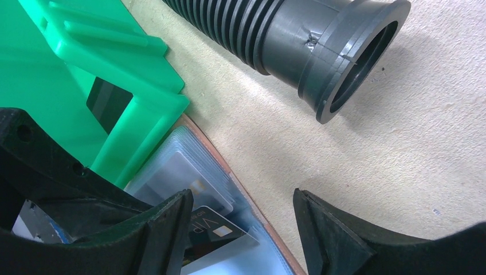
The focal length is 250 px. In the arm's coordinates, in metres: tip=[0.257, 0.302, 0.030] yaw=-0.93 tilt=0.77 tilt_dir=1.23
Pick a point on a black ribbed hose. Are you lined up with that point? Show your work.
Black ribbed hose: at (314, 42)
Going straight down, the gripper lands at: (259, 175)
Gap right in the image: about 0.044 m
Gap up in the image: about 0.072 m
Image right, in the arm's axes = (cos(yaw), sin(yaw)) = (cos(-0.93), sin(-0.93)) = (0.598, -0.802)
Image up, in the arm's axes = (-sin(yaw), cos(yaw)) = (0.802, 0.598)
Move = gap right * image right + gap up * image up = 0.044 * (0.598, -0.802) + 0.072 * (0.802, 0.598) = (0.084, 0.008) m
Goal = tip + move = (0.257, 0.302) + (0.084, 0.008) = (0.341, 0.310) m
Distance to move = sqrt(0.084^2 + 0.008^2) = 0.084 m
Lined up (within 0.02 m)? 0.084 >= 0.02, so no
